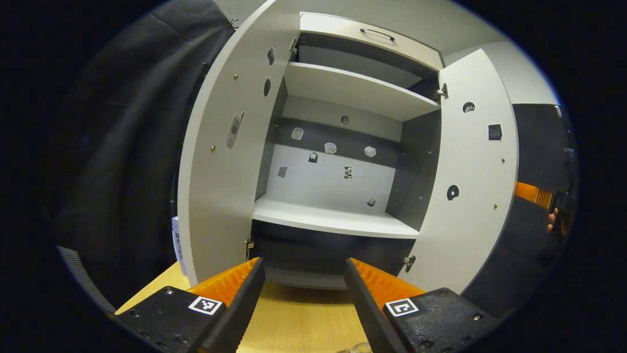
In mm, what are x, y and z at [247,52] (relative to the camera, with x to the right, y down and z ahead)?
(-77, -173, 158)

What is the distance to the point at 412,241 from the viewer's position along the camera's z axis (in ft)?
1.40

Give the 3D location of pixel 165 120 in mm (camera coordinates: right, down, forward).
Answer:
(-537, -243, 466)

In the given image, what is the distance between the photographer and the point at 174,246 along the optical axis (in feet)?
2.01

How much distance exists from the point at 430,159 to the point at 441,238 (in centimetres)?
26.8

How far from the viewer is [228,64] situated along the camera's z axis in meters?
0.13

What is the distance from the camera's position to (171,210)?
1.913 ft

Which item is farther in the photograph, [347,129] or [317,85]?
[347,129]

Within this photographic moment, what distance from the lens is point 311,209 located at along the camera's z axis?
552 mm

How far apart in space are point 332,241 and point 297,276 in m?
0.24

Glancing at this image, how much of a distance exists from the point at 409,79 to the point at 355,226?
0.64 meters

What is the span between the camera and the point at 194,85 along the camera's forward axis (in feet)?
1.80

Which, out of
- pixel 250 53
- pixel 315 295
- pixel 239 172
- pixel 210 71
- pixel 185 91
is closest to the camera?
pixel 210 71

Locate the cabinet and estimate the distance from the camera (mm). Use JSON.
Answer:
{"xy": [336, 220], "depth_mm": 473}

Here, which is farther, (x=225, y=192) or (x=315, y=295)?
(x=315, y=295)

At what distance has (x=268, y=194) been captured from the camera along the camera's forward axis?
66.3 cm

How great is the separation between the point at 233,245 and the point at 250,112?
0.25 m

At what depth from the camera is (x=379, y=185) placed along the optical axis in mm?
684
